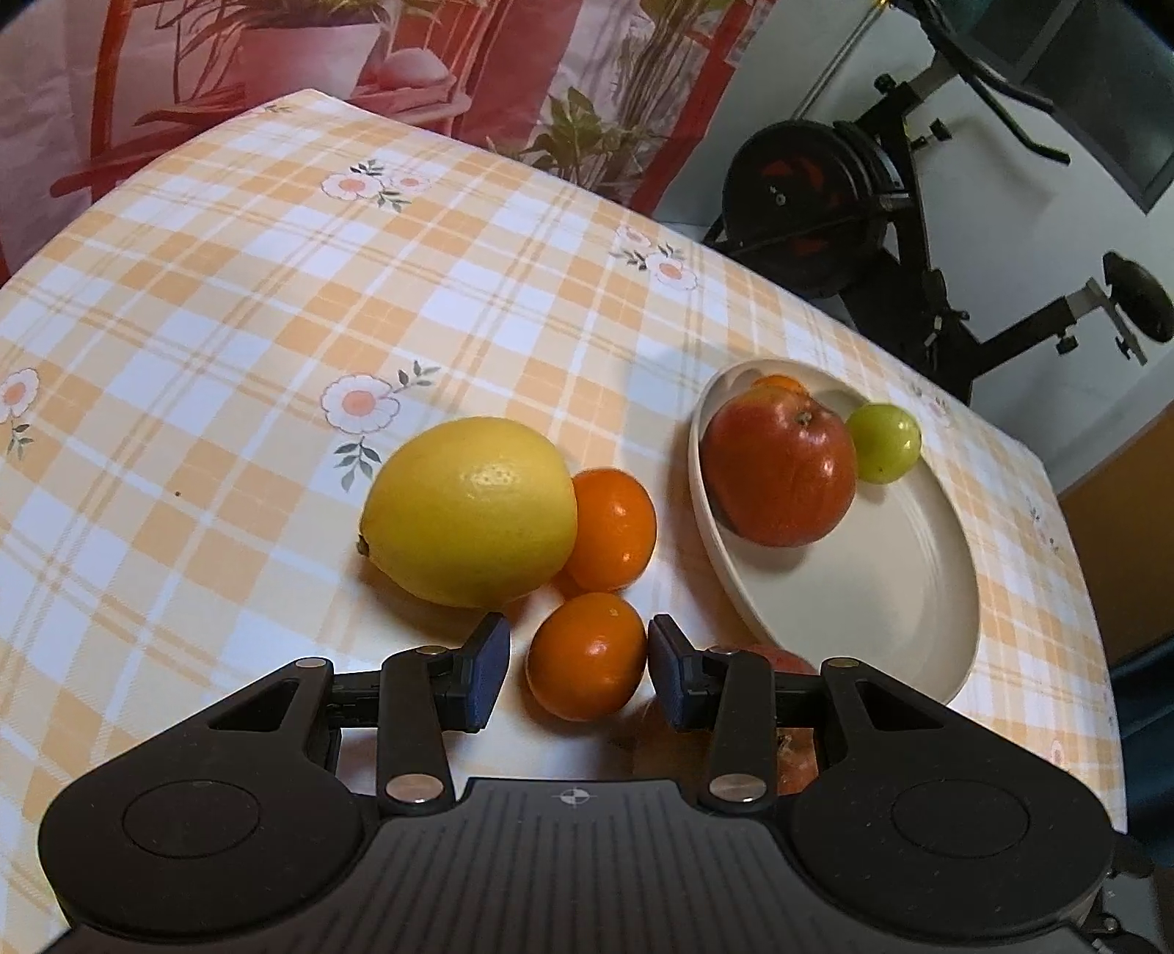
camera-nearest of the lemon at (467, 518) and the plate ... lemon
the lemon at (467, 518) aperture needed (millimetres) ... 60
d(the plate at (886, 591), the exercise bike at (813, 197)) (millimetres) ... 1201
